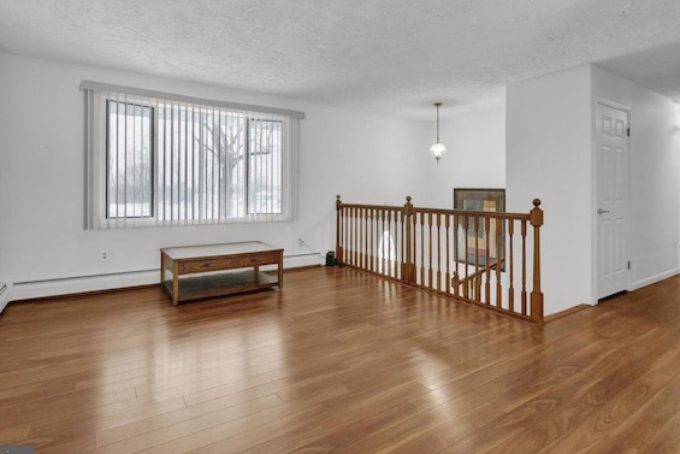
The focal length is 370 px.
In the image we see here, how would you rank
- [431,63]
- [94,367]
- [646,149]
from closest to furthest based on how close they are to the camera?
[94,367]
[431,63]
[646,149]

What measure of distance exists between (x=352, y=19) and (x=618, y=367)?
3092 millimetres

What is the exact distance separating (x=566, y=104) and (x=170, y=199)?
15.3ft

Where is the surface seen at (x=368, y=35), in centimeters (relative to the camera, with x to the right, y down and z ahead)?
(25, -168, 323)

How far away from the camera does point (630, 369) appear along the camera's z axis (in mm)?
2432

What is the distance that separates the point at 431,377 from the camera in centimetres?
228

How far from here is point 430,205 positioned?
7.16 meters

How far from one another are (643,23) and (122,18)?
4.13 meters

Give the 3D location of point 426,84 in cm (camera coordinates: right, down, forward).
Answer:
(110, -181, 471)

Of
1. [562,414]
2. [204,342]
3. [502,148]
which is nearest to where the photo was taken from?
[562,414]

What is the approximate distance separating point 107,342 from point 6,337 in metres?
0.83

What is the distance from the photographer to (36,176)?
3.82m

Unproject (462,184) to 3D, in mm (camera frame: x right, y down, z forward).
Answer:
(2130, -738, 6498)

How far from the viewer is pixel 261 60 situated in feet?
12.6

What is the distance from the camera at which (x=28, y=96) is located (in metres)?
3.74

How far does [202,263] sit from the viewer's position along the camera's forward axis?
391 centimetres

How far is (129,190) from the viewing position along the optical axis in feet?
14.0

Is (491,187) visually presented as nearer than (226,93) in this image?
No

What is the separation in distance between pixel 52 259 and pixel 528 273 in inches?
209

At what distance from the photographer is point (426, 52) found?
3617mm

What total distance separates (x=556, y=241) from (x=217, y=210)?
409 cm

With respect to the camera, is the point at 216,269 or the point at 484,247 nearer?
the point at 216,269

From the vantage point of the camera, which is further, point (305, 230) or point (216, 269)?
point (305, 230)
